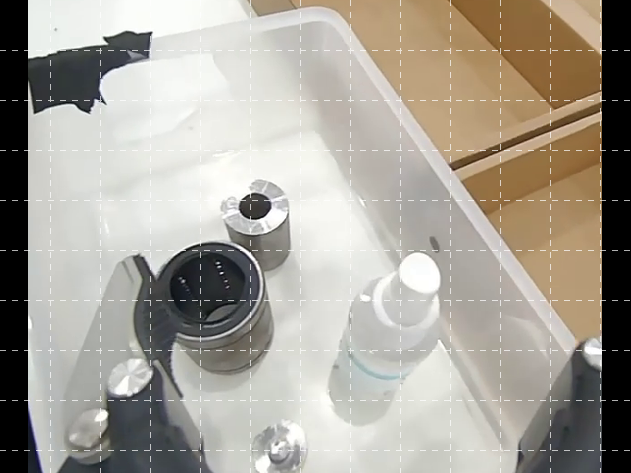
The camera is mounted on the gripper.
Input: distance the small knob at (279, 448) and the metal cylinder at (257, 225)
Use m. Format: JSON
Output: {"result_m": 0.121}
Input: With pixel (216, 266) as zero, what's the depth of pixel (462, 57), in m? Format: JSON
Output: {"result_m": 0.166}
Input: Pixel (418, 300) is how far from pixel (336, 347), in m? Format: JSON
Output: {"result_m": 0.132}
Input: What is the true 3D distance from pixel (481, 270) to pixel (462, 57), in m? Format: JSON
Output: {"result_m": 0.279}
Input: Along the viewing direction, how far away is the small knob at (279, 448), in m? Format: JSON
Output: {"result_m": 0.235}
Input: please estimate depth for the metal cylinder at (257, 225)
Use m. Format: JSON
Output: {"result_m": 0.251}
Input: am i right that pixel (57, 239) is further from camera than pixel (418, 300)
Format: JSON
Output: {"result": true}
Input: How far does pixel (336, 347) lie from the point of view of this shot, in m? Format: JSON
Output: {"result_m": 0.269}
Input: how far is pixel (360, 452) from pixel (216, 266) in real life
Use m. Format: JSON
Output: {"result_m": 0.131}
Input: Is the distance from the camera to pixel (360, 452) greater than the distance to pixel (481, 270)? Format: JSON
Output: {"result": true}
